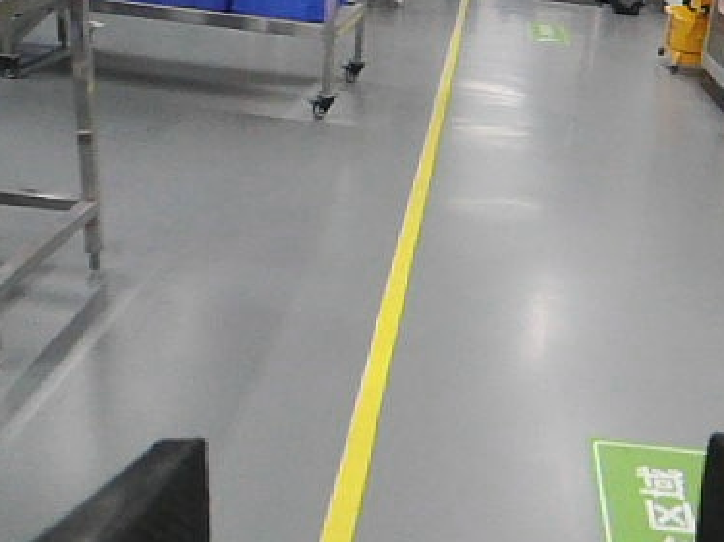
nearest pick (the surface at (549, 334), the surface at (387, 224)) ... the surface at (549, 334)
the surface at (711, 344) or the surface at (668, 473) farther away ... the surface at (711, 344)
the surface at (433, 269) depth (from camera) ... 2.77 m
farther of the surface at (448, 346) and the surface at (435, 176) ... the surface at (435, 176)
